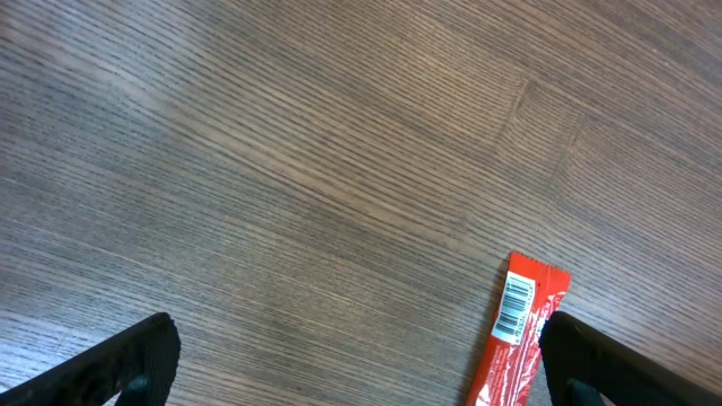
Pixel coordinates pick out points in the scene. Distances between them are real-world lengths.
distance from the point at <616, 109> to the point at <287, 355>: 20.5 cm.
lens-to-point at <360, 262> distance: 17.0 cm.
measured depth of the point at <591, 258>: 19.1 cm.
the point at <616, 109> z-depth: 18.9 cm.
